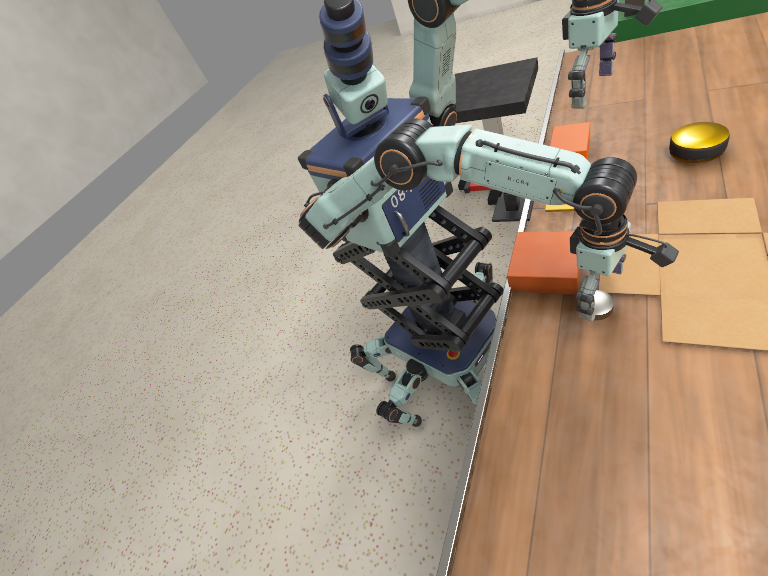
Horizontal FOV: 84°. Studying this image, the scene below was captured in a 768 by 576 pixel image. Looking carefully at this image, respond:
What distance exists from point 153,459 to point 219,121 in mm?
4382

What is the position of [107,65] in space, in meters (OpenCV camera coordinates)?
(-3.559, -2.864, 5.444)

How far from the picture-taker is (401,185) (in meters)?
0.732

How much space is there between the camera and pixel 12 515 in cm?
209.0

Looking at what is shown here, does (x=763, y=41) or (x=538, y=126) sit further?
(x=538, y=126)

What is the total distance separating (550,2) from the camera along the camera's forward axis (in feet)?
13.541

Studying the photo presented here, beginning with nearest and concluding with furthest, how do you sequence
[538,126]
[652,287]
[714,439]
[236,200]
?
[714,439] < [652,287] < [538,126] < [236,200]

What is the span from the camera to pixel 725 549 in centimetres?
51.5

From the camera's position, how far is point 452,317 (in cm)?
155.6

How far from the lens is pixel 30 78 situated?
4.741 metres

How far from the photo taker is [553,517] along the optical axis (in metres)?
0.596

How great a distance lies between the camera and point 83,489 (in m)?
2.046

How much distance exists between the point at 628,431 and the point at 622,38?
152.7cm

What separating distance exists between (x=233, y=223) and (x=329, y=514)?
2424mm

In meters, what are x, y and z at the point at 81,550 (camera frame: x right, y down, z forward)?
(-1.304, 1.132, 1.824)

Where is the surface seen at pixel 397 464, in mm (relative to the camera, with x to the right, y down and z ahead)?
(51, 669, 1604)

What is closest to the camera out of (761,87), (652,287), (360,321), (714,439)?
(714,439)

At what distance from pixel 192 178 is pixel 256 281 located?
218.3cm

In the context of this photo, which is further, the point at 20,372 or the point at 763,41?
the point at 20,372

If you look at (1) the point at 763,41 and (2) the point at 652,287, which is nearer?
(2) the point at 652,287

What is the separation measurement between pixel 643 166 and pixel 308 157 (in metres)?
0.793

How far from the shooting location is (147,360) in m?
2.544

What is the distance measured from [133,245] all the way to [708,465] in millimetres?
4110
